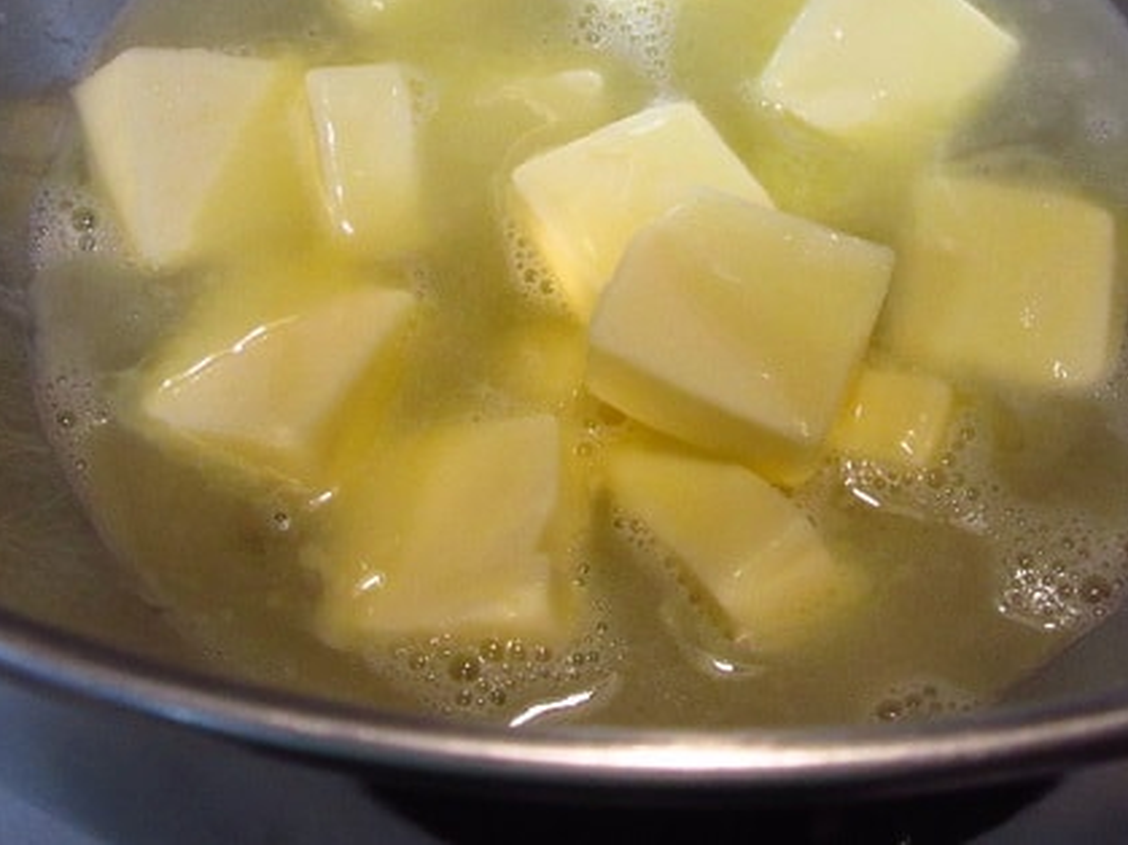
From the viewpoint of this photo, the surface at (852,305) is 0.302 meters away.
The surface at (114,262) appears at a camera distance of 0.323 meters.
The yellow butter chunk at (736,329) appears at a camera distance of 0.297 meters.
